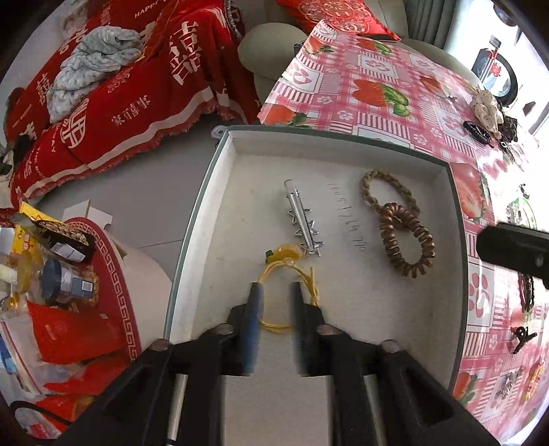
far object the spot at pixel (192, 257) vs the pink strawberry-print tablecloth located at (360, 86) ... the pink strawberry-print tablecloth located at (360, 86)
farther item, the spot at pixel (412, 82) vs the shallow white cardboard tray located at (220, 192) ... the spot at pixel (412, 82)
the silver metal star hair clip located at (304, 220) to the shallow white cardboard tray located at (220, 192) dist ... 2.9 inches
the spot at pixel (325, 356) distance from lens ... 2.7 inches
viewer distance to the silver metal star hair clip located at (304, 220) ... 6.2 inches
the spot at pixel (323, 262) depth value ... 6.0 inches
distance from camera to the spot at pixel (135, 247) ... 30.6 inches
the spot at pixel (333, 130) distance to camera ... 8.0 inches
